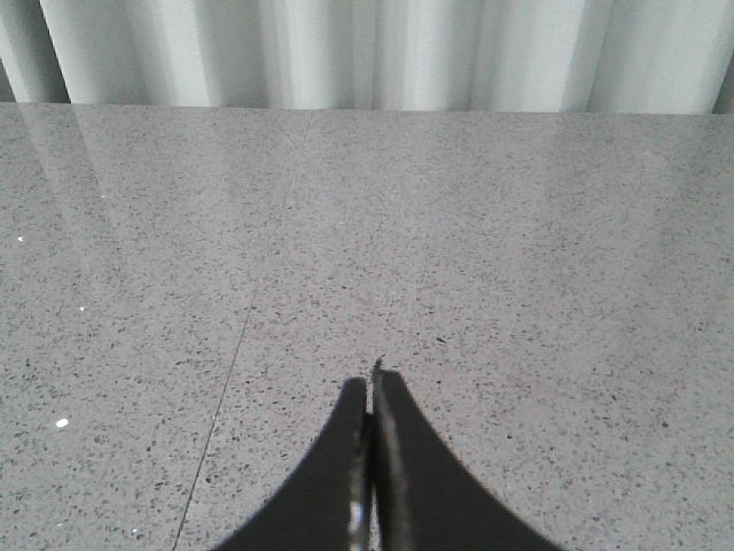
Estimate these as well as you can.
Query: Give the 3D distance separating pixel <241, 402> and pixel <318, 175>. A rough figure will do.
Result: 0.26 m
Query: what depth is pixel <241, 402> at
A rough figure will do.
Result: 0.31 m
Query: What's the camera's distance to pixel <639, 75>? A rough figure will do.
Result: 0.62 m
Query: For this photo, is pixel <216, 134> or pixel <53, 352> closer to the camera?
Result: Pixel <53, 352>
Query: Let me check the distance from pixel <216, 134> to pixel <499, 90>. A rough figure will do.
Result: 0.32 m
